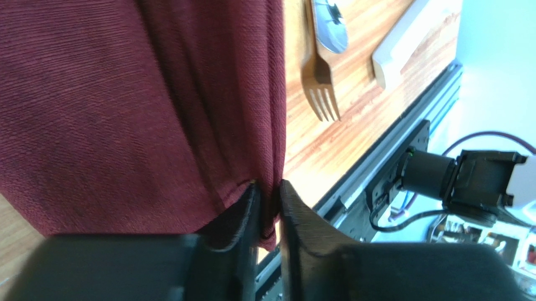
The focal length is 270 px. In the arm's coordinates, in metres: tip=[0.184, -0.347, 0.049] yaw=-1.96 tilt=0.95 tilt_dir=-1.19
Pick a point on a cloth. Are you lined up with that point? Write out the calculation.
Cloth: pixel (144, 110)
Where the gripper would land, going straight down: (236, 173)
Offset right in the picture ≈ -0.051 m
Offset up in the picture ≈ 0.044 m
Picture right, in the arm's axes = (cos(yaw), sin(yaw)) = (cos(-1.96), sin(-1.96)) = (-0.379, -0.925)
Picture up, in the arm's axes = (-sin(yaw), cos(yaw)) = (0.925, -0.379)
Move = offset right · picture right + offset up · picture up = -0.051 · (-0.379, -0.925) + 0.044 · (0.925, -0.379) = (0.060, 0.030) m
Target = tip + move = (0.184, -0.347) + (0.060, 0.030) = (0.244, -0.317) m
Distance to move = √(0.060² + 0.030²) = 0.067 m
Lined up (within 0.02 m)? 0.067 ≥ 0.02, so no
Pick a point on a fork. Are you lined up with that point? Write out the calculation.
Fork: pixel (317, 84)
Where the gripper would land, going straight down: (236, 173)
Offset right in the picture ≈ 0.076 m
Offset up in the picture ≈ 0.054 m
Picture right, in the arm's axes = (cos(yaw), sin(yaw)) = (cos(-1.96), sin(-1.96)) = (-0.379, -0.925)
Picture up, in the arm's axes = (-sin(yaw), cos(yaw)) = (0.925, -0.379)
Move = offset right · picture right + offset up · picture up = 0.076 · (-0.379, -0.925) + 0.054 · (0.925, -0.379) = (0.021, -0.091) m
Target = tip + move = (0.184, -0.347) + (0.021, -0.091) = (0.205, -0.438) m
Distance to move = √(0.021² + (-0.091)²) = 0.093 m
Lined up (within 0.02 m)? 0.093 ≥ 0.02, so no
